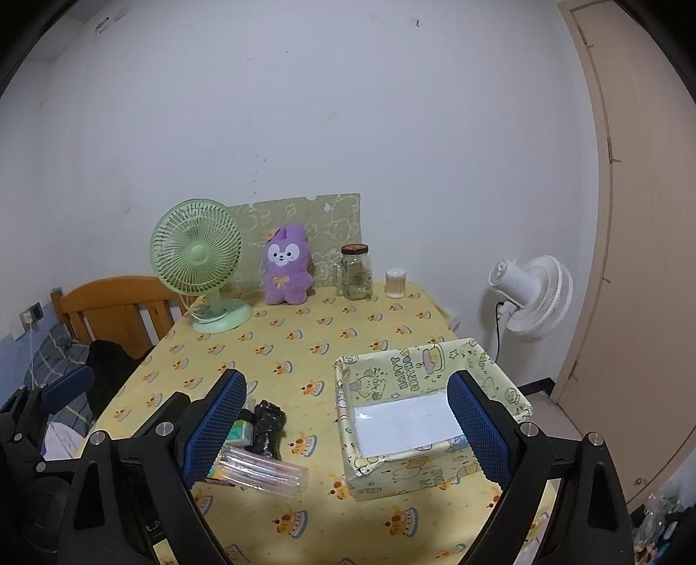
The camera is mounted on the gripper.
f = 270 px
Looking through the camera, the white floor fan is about sixty-seven centimetres away.
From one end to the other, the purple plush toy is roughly twenty-two centimetres.
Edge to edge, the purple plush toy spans twelve centimetres.
